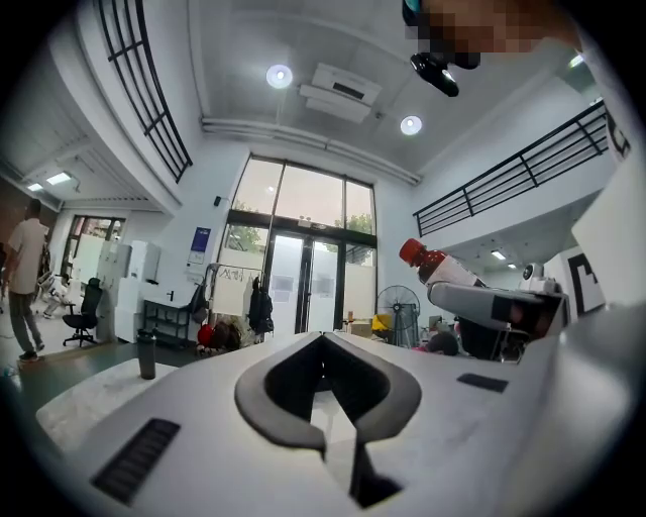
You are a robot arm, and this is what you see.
### What's the distance between the spot at pixel column 288, row 306 and the spot at pixel column 247, row 133? Give it in m.
3.96

### Say whether the spot at pixel column 447, row 169 is located less than 2 m from the camera that shot this.
no

### please estimate depth for the spot at pixel column 422, row 310
Give it in m.
3.39

### Range to the spot at pixel column 189, row 216? Give it in m.
2.29

### I'd like the distance from the camera to the spot at pixel column 203, row 187. Give it in m.
2.47

### What's the depth of the spot at pixel column 247, row 133 in this frame? Give it in m.
2.74

### What's the camera's distance to the spot at pixel column 208, row 150? Give it in m.
2.63

